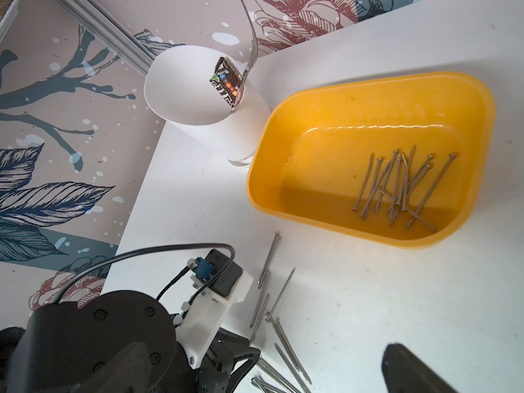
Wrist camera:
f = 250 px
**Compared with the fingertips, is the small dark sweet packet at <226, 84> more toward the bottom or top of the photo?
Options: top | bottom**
top

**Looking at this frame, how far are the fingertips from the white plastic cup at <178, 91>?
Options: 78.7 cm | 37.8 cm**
37.8 cm

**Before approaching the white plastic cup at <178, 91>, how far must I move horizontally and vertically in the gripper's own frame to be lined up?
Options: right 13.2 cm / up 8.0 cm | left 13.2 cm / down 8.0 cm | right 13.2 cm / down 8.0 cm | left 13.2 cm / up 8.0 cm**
left 13.2 cm / up 8.0 cm

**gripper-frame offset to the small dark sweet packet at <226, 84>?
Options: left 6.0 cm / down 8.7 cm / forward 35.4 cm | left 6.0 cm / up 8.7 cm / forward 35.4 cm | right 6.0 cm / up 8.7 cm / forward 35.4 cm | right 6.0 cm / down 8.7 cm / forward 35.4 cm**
left 6.0 cm / up 8.7 cm / forward 35.4 cm

